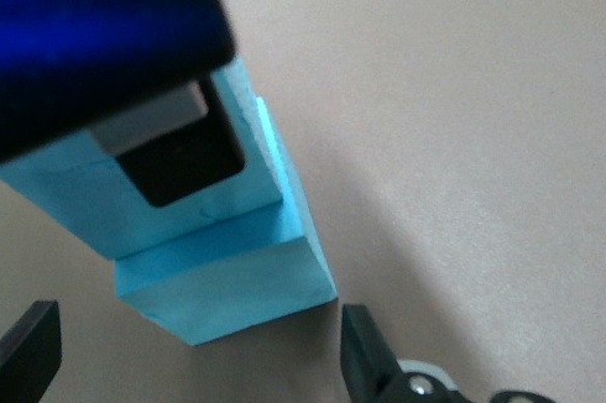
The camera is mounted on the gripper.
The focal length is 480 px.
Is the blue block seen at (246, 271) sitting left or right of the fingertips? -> right
